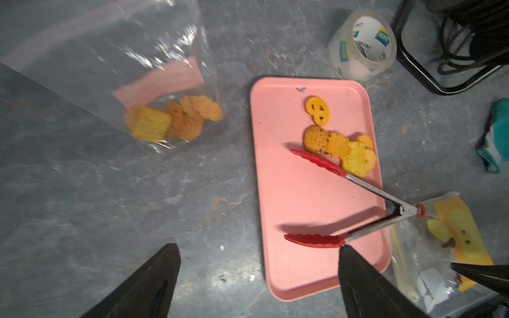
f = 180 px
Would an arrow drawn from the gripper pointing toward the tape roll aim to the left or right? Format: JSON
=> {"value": "right"}
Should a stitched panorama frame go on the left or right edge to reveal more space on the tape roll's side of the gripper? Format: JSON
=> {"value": "right"}
